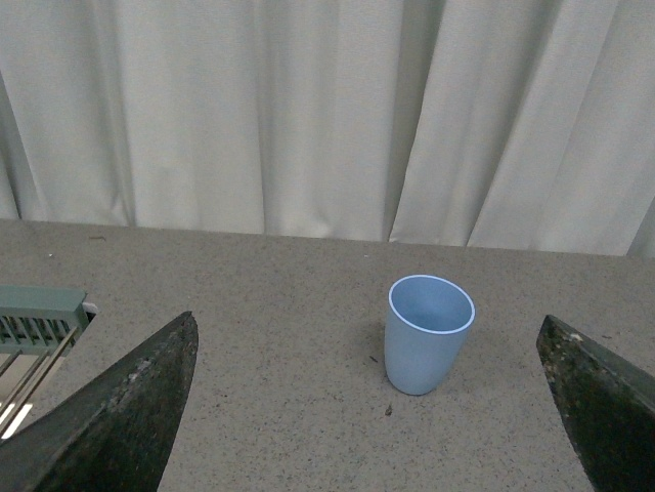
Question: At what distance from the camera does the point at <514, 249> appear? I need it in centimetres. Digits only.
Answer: 65.3

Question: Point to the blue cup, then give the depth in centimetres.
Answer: <429, 332>, 33.7 centimeters

